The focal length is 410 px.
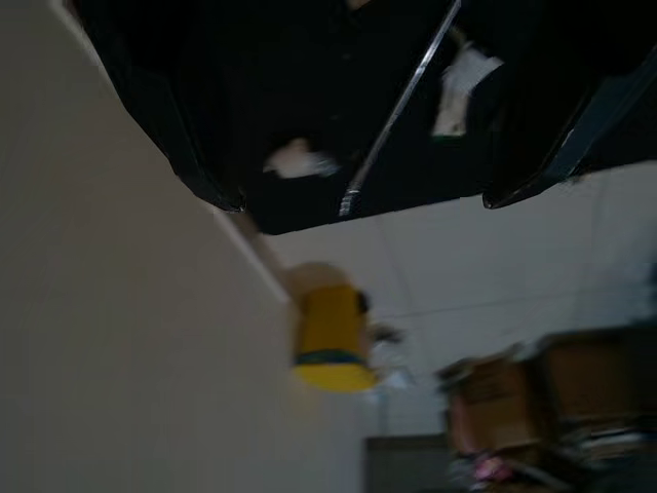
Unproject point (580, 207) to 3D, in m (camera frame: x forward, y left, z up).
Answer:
(0.853, -0.532, 0.090)

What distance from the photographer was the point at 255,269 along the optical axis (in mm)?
953

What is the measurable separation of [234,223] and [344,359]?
0.412 m

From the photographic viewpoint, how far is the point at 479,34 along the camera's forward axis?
59.3cm

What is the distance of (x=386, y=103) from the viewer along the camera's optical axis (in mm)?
685

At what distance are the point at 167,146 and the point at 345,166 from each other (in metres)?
0.740

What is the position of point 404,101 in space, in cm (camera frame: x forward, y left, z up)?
(67.4, -12.7, 24.8)

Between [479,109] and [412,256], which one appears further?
[412,256]

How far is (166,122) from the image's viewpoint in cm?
7.1

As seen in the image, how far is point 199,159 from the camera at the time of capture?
0.260 ft

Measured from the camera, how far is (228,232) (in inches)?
34.63

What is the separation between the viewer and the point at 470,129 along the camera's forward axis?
714mm

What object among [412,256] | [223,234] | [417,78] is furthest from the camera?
[412,256]

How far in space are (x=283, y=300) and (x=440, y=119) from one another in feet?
1.964

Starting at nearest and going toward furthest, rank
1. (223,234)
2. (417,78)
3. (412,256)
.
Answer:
(417,78)
(223,234)
(412,256)

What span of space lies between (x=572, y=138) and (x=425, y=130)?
2.252 ft

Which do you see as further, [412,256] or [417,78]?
[412,256]

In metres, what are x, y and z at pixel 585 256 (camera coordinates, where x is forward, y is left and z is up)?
(0.963, -0.613, -0.014)

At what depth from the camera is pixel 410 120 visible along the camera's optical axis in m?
0.709

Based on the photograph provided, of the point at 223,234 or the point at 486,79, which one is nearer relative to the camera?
the point at 486,79

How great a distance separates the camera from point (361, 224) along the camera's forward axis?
928 mm

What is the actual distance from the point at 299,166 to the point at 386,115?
6.97 inches

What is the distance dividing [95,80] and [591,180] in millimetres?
917
